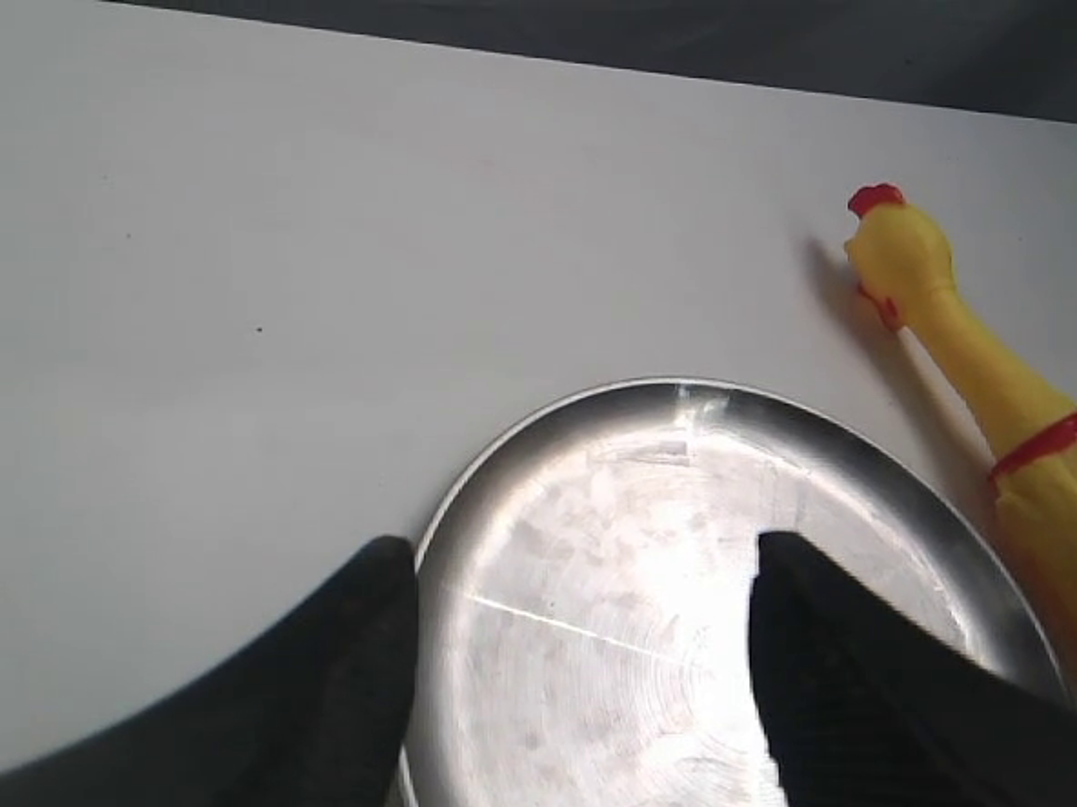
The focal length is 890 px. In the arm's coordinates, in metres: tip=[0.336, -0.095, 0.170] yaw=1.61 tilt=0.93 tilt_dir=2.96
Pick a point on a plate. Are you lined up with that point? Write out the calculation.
Plate: at (601, 547)
Spot straight below the gripper: (413, 801)
Error right in the image ≈ 0.067 m
Error up in the image ≈ 0.094 m
Image right, in the arm's axes = (cos(yaw), sin(yaw)) = (cos(1.61), sin(1.61)) = (-0.039, 0.999)
Image up, in the arm's axes = (-sin(yaw), cos(yaw)) = (-0.999, -0.039)
Move = error right × image right + error up × image up = 0.067 × (-0.039, 0.999) + 0.094 × (-0.999, -0.039) = (-0.097, 0.063) m
Goal = tip + move = (0.336, -0.095) + (-0.097, 0.063) = (0.239, -0.032) m
Distance to move = √((-0.097)² + 0.063²) = 0.116 m
Lined up (within 0.02 m)? 0.116 ≥ 0.02, so no
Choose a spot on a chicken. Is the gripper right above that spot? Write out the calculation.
Chicken: at (983, 375)
Spot straight below the gripper: (413, 801)
Error right in the image ≈ 0.234 m
Error up in the image ≈ 0.182 m
Image right, in the arm's axes = (cos(yaw), sin(yaw)) = (cos(1.61), sin(1.61)) = (-0.039, 0.999)
Image up, in the arm's axes = (-sin(yaw), cos(yaw)) = (-0.999, -0.039)
Move = error right × image right + error up × image up = 0.234 × (-0.039, 0.999) + 0.182 × (-0.999, -0.039) = (-0.191, 0.227) m
Goal = tip + move = (0.336, -0.095) + (-0.191, 0.227) = (0.145, 0.132) m
Distance to move = √((-0.191)² + 0.227²) = 0.297 m
Lined up (within 0.02 m)? 0.297 ≥ 0.02, so no
